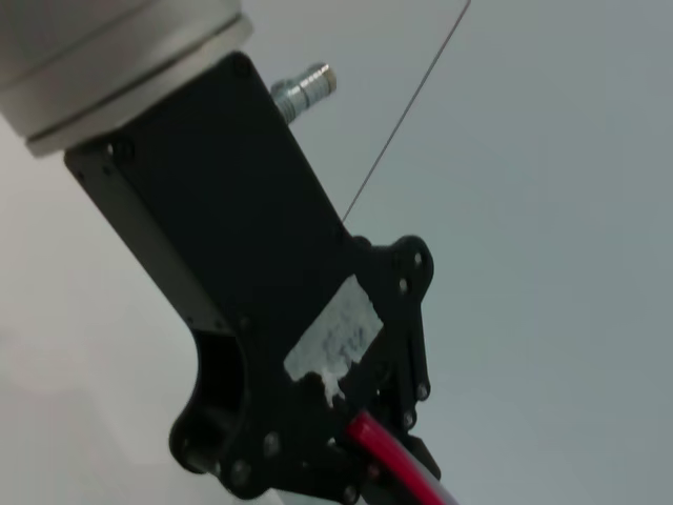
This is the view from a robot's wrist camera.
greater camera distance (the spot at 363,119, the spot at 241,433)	the spot at 363,119
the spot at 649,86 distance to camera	0.331 m
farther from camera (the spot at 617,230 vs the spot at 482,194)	the spot at 482,194
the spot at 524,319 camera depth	0.367 m
